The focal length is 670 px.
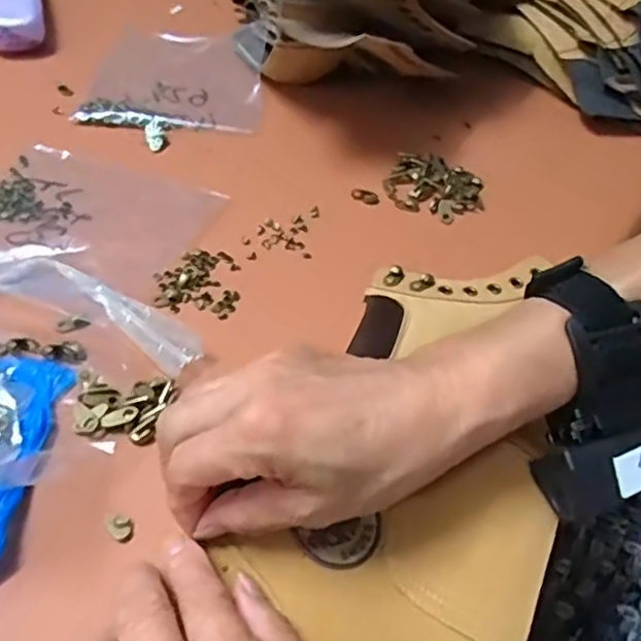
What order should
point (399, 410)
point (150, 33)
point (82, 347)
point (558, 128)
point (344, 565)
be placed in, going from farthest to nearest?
point (150, 33)
point (558, 128)
point (82, 347)
point (344, 565)
point (399, 410)

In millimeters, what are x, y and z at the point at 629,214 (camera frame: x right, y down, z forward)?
(263, -90, 558)

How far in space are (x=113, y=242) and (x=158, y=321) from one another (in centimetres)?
7.9

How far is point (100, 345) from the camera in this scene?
36.7cm

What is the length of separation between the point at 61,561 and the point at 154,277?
0.177 meters

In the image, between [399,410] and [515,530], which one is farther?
[515,530]

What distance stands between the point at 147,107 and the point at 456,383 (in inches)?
15.90

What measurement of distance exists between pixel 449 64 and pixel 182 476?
1.486 ft

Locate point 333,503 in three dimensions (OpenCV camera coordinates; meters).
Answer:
(0.005, 0.069, 0.254)

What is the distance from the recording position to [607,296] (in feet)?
0.853

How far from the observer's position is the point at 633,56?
522 mm

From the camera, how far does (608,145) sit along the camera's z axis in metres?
0.550

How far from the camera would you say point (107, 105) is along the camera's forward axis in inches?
21.02

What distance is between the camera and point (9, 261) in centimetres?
40.9

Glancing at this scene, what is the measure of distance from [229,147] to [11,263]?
7.15 inches

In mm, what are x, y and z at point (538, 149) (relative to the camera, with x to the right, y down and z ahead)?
(183, -143, 553)

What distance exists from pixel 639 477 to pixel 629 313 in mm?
69

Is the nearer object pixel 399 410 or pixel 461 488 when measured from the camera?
pixel 399 410

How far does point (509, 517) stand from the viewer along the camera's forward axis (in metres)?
0.287

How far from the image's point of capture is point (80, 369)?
355 mm

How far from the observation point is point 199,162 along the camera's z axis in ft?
1.639

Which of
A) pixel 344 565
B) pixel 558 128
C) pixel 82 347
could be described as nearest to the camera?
pixel 344 565

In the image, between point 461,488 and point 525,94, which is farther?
point 525,94
